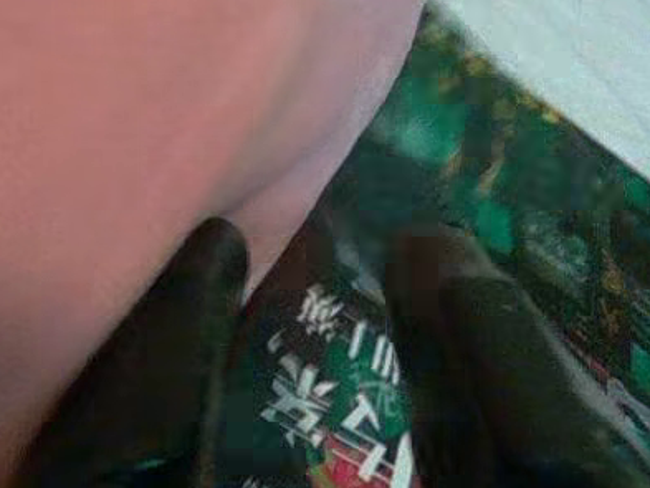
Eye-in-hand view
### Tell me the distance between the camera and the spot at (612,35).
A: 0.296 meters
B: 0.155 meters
A

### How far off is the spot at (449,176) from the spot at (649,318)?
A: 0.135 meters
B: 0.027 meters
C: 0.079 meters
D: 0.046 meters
C

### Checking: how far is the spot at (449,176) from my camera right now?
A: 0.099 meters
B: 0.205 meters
B

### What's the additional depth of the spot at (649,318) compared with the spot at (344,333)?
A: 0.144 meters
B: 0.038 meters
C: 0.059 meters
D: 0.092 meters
C

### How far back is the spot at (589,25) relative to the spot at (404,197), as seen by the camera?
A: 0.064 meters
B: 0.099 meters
B

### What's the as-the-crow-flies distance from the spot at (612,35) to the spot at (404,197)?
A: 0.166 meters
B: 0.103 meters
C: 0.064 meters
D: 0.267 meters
A

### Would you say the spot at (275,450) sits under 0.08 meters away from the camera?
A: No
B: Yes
A

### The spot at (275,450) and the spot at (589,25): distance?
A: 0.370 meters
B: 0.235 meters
B

